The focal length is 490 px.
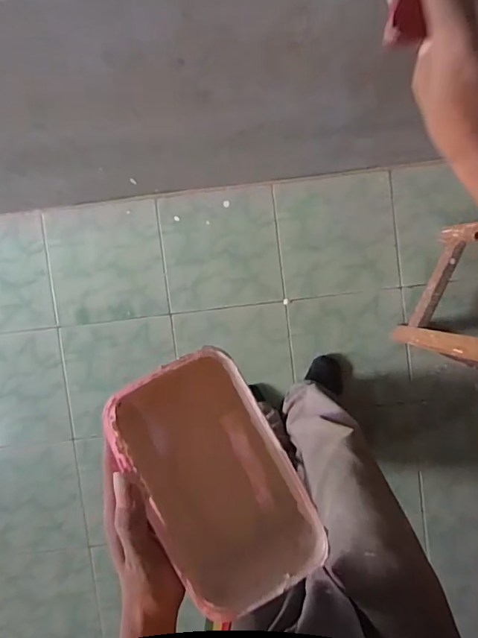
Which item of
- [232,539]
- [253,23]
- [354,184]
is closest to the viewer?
[232,539]

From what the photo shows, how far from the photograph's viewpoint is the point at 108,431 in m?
0.362

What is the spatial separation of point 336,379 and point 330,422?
34.1 centimetres

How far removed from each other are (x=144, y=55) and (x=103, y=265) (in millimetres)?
762

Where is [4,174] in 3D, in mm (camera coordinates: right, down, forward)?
(-425, -263, 894)

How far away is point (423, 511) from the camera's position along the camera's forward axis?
1278 mm

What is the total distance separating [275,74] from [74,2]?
25.9 cm

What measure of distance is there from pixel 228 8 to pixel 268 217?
2.523 ft

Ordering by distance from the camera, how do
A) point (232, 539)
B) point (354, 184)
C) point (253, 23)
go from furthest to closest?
point (354, 184) > point (253, 23) > point (232, 539)

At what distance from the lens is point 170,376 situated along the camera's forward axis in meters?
0.426

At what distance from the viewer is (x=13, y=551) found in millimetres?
1299

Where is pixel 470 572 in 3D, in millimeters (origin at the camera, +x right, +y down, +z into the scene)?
(596, 651, 1264)

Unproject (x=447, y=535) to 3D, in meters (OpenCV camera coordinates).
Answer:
(0.546, 0.565, 1.285)

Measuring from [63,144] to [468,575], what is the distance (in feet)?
4.481

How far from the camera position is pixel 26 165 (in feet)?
2.801

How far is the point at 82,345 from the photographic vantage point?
1.266 m

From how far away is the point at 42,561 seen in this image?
1.335 metres

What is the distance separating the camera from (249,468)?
0.435 meters

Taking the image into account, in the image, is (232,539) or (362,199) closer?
(232,539)

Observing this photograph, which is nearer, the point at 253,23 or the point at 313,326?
the point at 253,23

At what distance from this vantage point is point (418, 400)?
1.246 m

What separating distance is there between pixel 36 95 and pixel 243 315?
2.498ft
